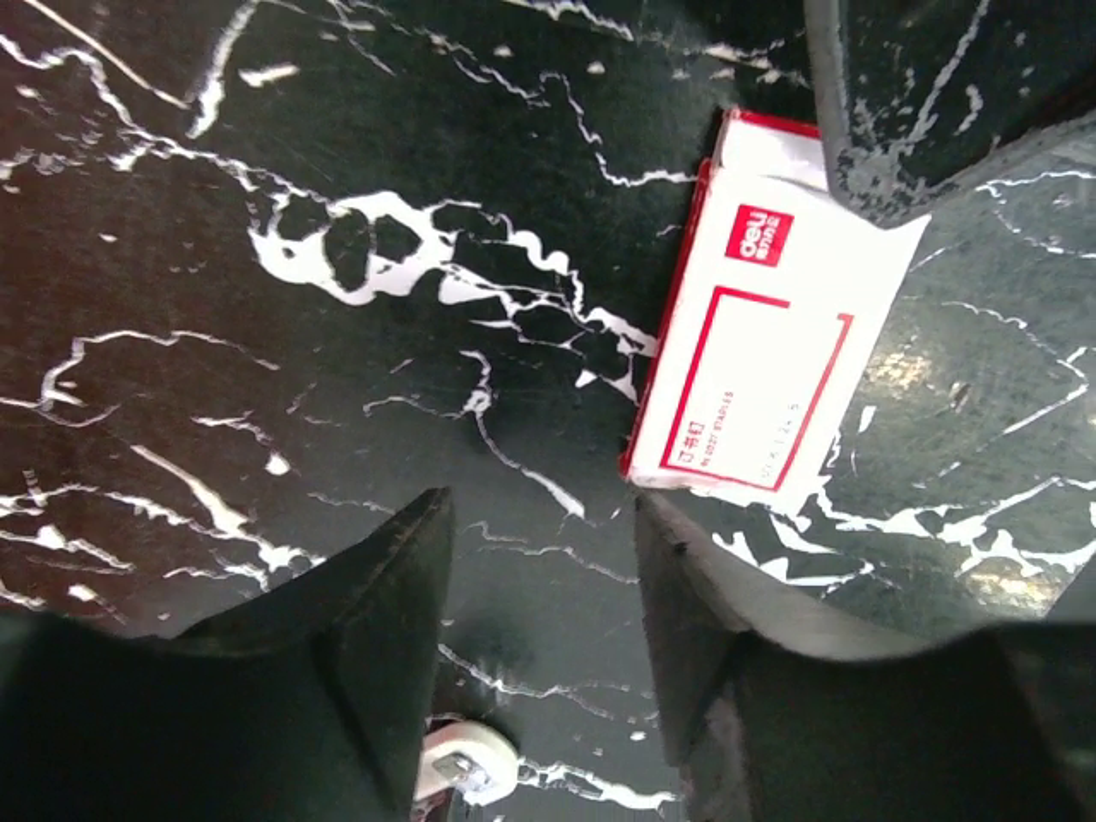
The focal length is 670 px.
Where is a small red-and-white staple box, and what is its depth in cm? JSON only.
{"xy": [771, 360], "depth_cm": 13.1}
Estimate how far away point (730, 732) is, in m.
0.072
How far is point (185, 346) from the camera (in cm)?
15.8
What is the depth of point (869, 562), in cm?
16.4
